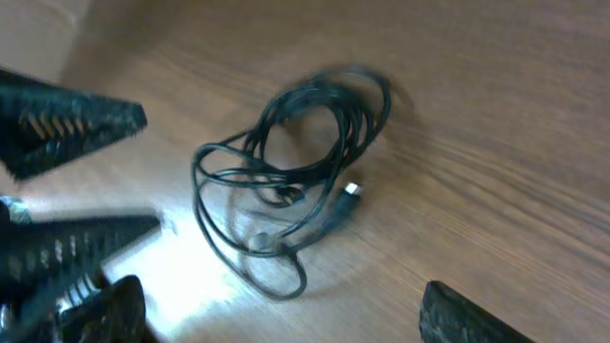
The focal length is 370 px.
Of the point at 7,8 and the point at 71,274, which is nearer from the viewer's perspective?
the point at 71,274

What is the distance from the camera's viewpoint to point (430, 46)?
315 millimetres

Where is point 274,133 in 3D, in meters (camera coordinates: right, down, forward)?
(-0.034, -0.041, 0.391)

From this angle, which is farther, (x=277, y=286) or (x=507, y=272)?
(x=277, y=286)

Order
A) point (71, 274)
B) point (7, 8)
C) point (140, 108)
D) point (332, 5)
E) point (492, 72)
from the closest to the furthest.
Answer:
point (71, 274), point (140, 108), point (492, 72), point (332, 5), point (7, 8)

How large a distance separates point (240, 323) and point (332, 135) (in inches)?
8.36

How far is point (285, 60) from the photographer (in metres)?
0.400

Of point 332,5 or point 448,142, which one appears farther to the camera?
point 332,5

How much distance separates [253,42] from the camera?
0.432 meters

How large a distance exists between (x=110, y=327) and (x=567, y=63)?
0.310 m

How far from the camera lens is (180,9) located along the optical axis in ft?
1.731

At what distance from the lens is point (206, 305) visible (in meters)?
0.402

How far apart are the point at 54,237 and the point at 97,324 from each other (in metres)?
0.064

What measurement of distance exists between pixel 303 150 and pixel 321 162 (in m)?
0.031

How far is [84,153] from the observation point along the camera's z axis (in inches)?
7.15

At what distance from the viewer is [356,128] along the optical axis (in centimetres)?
33.2

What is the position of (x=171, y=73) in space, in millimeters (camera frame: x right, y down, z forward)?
(-191, -140, 510)

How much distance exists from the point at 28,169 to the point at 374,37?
0.294 meters

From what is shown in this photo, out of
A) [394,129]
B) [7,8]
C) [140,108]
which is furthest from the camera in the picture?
[7,8]

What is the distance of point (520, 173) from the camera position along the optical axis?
0.265 m

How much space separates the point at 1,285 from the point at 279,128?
0.297 m

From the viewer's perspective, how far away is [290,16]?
0.408 metres

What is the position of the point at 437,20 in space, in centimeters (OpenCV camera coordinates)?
(11.3, -13.0, 31.6)
